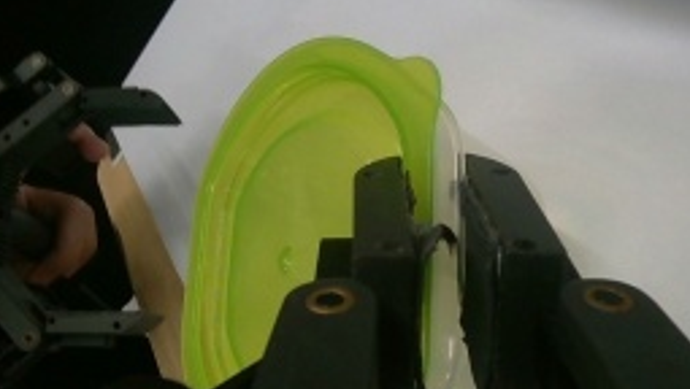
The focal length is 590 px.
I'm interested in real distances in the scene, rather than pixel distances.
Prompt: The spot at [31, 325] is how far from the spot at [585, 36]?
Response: about 23.3 cm

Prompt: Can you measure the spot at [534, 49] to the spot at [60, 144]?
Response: about 20.8 cm

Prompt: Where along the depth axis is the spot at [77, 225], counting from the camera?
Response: about 30.7 cm

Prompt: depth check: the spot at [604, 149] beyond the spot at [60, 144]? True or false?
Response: false

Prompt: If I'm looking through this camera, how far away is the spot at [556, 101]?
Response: about 19.0 cm

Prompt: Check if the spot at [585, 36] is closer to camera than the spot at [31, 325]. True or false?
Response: true

